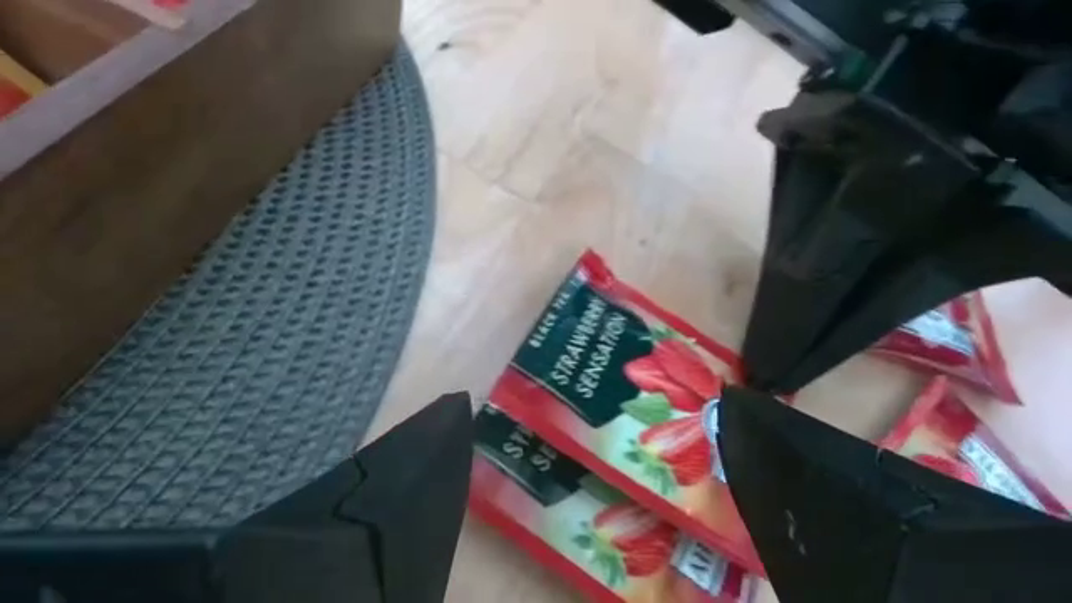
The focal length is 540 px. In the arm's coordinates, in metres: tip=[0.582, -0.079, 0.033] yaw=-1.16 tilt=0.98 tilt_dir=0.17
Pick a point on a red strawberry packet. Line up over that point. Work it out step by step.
Red strawberry packet: at (623, 394)
Going straight down, the gripper lands at: (552, 438)
Error right in the image ≈ 0.019 m
Error up in the image ≈ 0.014 m
Image right, in the arm's axes = (cos(yaw), sin(yaw)) = (cos(-1.16), sin(-1.16)) = (0.399, -0.917)
Image up, in the arm's axes = (-sin(yaw), cos(yaw)) = (0.917, 0.399)
Move = error right * image right + error up * image up = 0.019 * (0.399, -0.917) + 0.014 * (0.917, 0.399) = (0.020, -0.012) m
Target = tip + move = (0.582, -0.079) + (0.020, -0.012) = (0.602, -0.091) m
Length of the move = sqrt(0.020^2 + (-0.012)^2) = 0.023 m
Lined up before moving (within 0.02 m)? 0.023 >= 0.02, so no
